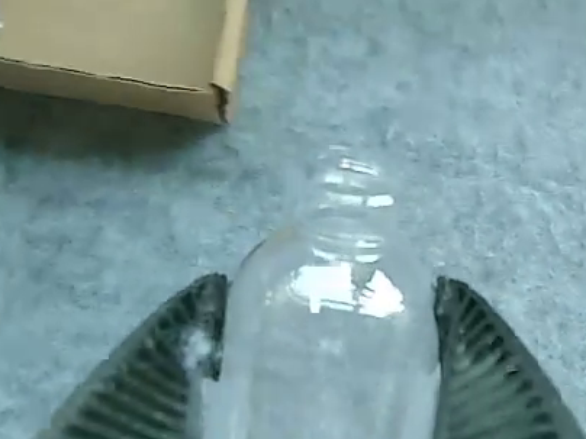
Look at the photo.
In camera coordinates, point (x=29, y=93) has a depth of 0.25 m.
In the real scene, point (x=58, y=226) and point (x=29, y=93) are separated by 0.05 m, point to point.
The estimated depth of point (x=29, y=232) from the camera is 0.25 m.
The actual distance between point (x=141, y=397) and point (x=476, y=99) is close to 0.21 m.
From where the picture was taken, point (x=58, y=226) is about 0.25 m away.
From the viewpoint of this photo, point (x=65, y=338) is 0.24 m away.
